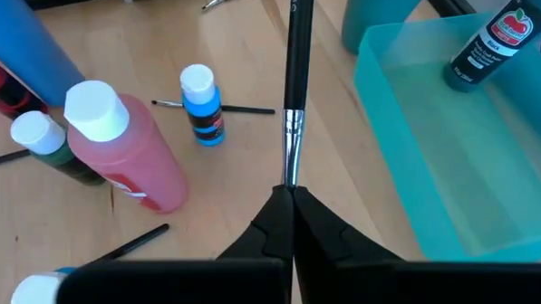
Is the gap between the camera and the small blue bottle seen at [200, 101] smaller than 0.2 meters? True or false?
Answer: False
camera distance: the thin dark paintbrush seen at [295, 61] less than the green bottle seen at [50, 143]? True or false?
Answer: True
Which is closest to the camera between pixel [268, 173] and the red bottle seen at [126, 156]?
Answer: The red bottle seen at [126, 156]
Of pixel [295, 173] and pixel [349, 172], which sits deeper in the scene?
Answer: Pixel [349, 172]
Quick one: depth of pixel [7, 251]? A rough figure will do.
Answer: 0.26 meters
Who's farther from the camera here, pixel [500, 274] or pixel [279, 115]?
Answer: Pixel [279, 115]
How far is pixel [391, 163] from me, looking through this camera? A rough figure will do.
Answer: 0.32 meters
